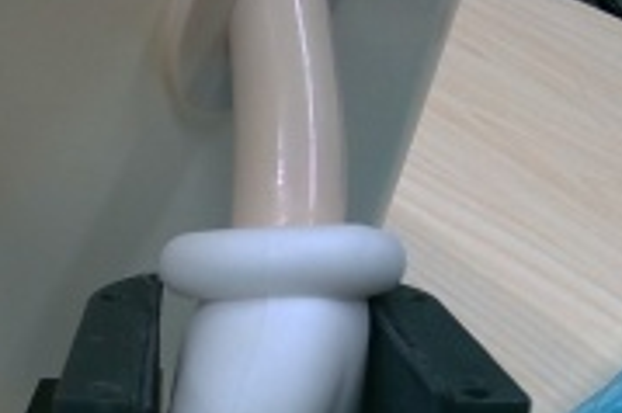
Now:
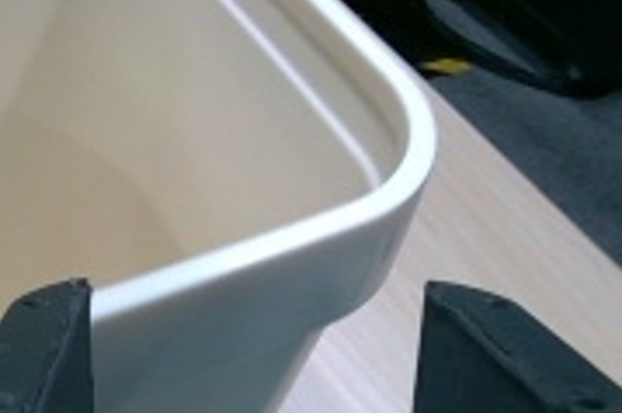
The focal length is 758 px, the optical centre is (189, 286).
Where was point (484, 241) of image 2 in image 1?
[539, 53]
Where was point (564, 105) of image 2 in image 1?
hidden
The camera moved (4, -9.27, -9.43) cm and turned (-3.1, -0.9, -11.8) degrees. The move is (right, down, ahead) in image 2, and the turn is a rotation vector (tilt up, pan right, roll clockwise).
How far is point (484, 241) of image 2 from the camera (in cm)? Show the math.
In image 1: (539, 53)
Lens distortion: small
Corrected for the turn = (539, 53) rotated by (3.1, 0.9, 11.8) degrees = (605, 86)
Disparity in y = 86 - 241 = -155 px
Pixels from centre = 86 - 286 = -200 px
Depth = (focal length · move down - pixels from centre · move ahead) / disparity = (758 · (-9.27) - (-200) · (-9.43)) / (-155) = (-7026.66 - 1886) / (-155) = -8912.66 / (-155) = 57.5 cm
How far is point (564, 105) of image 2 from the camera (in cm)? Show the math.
In image 1: hidden, so can't triangulate
Estimated depth ≈ 175.5 cm
